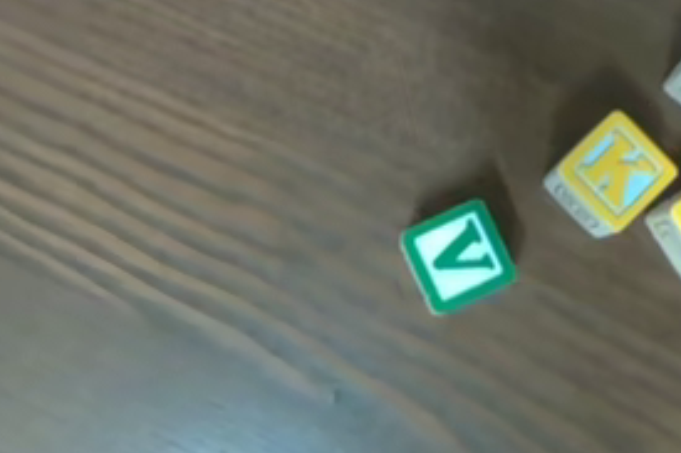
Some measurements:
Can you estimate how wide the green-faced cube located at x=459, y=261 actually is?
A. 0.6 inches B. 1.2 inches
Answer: B. 1.2 inches
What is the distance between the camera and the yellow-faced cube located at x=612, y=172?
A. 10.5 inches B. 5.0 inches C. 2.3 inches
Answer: A. 10.5 inches
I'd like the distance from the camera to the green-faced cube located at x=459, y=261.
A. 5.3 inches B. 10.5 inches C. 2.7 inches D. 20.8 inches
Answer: B. 10.5 inches
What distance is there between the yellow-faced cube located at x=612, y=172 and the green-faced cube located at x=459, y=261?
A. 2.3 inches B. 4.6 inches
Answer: A. 2.3 inches
